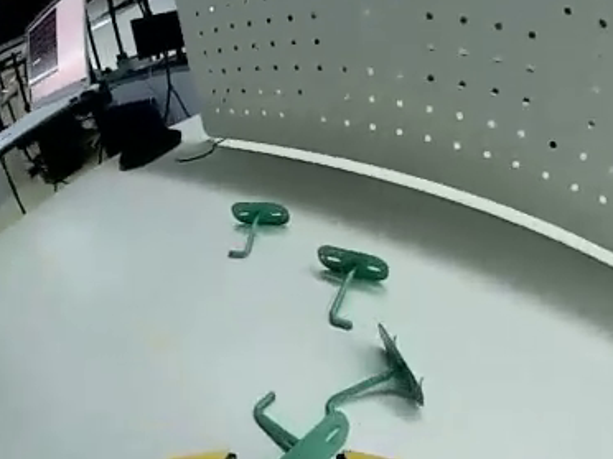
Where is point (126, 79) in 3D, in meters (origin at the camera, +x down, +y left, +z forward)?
(-1.278, 1.395, 2.366)

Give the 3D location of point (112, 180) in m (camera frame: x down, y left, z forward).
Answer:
(-0.075, 0.252, 0.409)

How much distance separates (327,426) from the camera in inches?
4.78

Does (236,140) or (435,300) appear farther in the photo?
(236,140)

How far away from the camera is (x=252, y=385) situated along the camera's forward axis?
0.512 ft

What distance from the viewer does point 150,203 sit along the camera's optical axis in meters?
0.332

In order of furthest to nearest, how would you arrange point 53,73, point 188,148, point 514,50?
point 53,73
point 188,148
point 514,50

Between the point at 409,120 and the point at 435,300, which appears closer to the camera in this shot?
the point at 435,300

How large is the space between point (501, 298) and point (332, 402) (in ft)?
0.414

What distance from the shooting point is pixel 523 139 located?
22.2cm

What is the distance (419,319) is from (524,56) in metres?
0.199

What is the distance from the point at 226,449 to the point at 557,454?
0.521 ft

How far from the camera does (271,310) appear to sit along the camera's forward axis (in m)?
0.198

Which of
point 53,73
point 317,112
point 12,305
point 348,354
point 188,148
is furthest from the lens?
point 53,73

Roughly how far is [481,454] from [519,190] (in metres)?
0.205

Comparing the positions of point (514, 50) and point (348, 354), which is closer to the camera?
point (348, 354)

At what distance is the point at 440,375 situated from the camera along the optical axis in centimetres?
15.3

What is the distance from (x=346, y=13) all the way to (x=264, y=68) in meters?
0.113

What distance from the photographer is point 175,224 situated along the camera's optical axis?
0.289 m

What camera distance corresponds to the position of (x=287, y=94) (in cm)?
33.8

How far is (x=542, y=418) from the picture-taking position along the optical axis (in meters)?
0.123

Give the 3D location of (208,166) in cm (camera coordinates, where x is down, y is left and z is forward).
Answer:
(-7.5, 11.1, 38.8)

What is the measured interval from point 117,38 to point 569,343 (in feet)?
19.028
